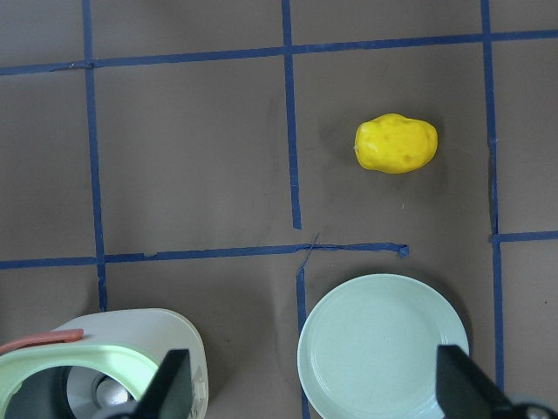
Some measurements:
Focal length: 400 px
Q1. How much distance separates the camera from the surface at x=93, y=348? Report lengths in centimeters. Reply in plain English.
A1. From the viewpoint of this photo, the surface at x=93, y=348 is 34.0 centimeters away.

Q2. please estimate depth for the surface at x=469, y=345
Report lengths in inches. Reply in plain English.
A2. The z-distance from the camera to the surface at x=469, y=345 is 19.1 inches.

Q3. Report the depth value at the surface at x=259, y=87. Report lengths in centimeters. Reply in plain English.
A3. Looking through the camera, the surface at x=259, y=87 is about 48.3 centimeters away.

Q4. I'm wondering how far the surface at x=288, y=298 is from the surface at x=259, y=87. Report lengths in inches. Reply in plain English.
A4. From the surface at x=259, y=87 to the surface at x=288, y=298 it is 10.1 inches.

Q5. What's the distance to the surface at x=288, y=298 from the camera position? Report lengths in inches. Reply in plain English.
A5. The surface at x=288, y=298 appears at a camera distance of 19.3 inches.

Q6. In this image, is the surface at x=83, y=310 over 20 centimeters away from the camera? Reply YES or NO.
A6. YES

